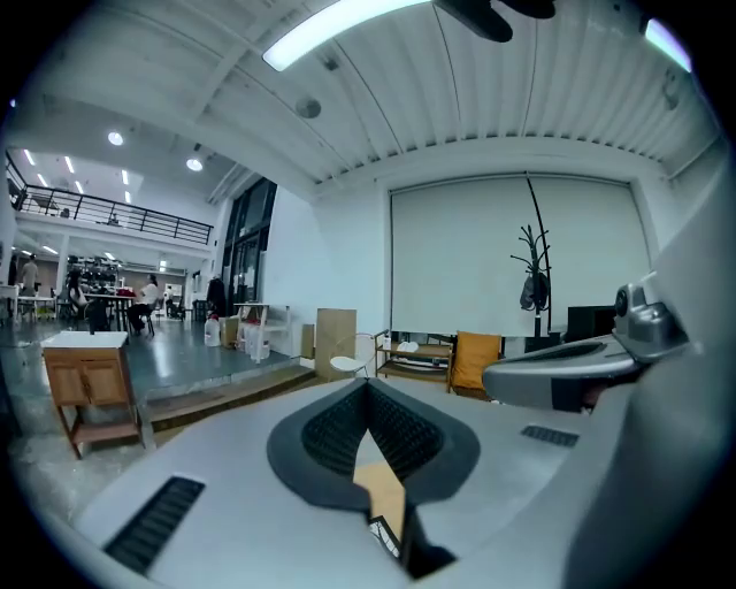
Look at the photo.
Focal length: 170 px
**Question:** Nearer to camera: pixel (x=447, y=224), or pixel (x=267, y=350)?
**Answer:** pixel (x=447, y=224)

**Question:** I need to know which of pixel (x=496, y=224) and pixel (x=388, y=176) is farther from the camera.
**Answer:** pixel (x=388, y=176)

**Question:** Please estimate how far pixel (x=342, y=154) lies from pixel (x=416, y=275). [centimetres] No need to be exact.
**Answer:** 182

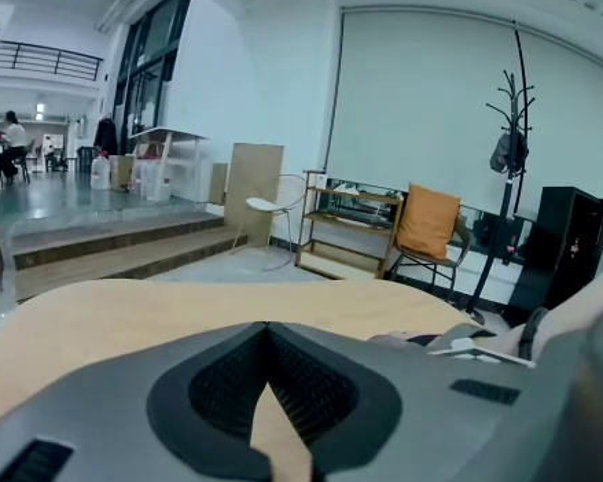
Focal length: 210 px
**Question:** Nearer to camera: pixel (x=177, y=309), or pixel (x=431, y=284)?
**Answer:** pixel (x=177, y=309)

**Question:** I need to know which of pixel (x=121, y=219) and pixel (x=181, y=72) is farther from the camera.
**Answer:** pixel (x=181, y=72)

**Question:** Please estimate how far pixel (x=294, y=148) lies from pixel (x=121, y=219). [centimetres] No need to be exact.
**Answer:** 167

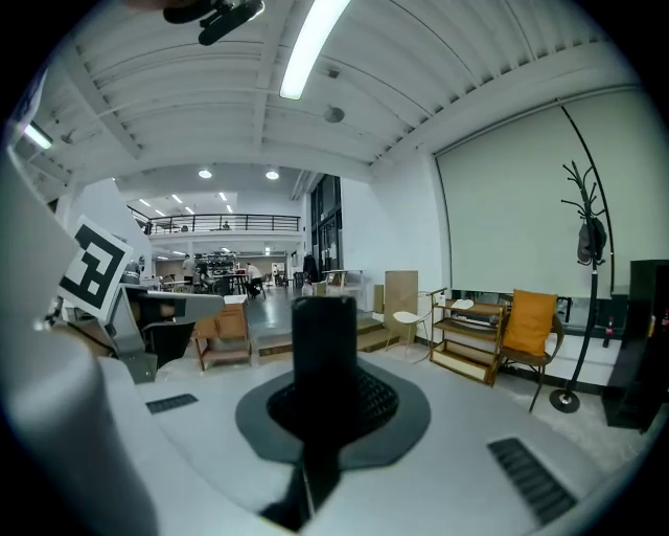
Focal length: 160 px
**Question:** Nearer to camera: pixel (x=379, y=317), or pixel (x=330, y=284)?
**Answer:** pixel (x=379, y=317)

**Question:** I need to know which of pixel (x=267, y=161) and pixel (x=387, y=217) is farther from the camera.
**Answer:** pixel (x=387, y=217)

**Question:** Please estimate how far pixel (x=346, y=213) lies from pixel (x=347, y=184). [centimetres] No need to be exact.
**Answer:** 70

